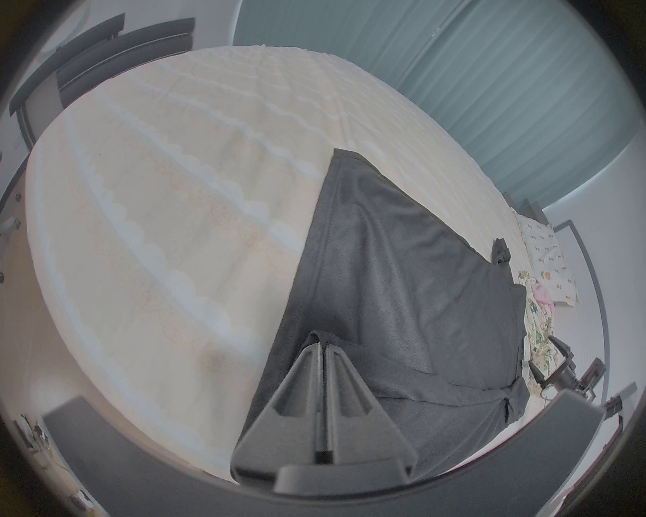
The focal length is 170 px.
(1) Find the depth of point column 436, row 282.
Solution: Point column 436, row 282 has a depth from the camera of 172 mm.
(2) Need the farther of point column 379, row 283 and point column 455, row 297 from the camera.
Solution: Of point column 379, row 283 and point column 455, row 297, the one farther from the camera is point column 455, row 297.
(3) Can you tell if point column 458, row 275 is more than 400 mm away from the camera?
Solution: no
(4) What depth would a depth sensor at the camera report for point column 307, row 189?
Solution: From the lens, point column 307, row 189 is about 157 mm away.
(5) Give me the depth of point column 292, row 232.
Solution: From the lens, point column 292, row 232 is about 135 mm away.
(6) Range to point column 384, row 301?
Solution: The camera sees point column 384, row 301 at a depth of 136 mm.
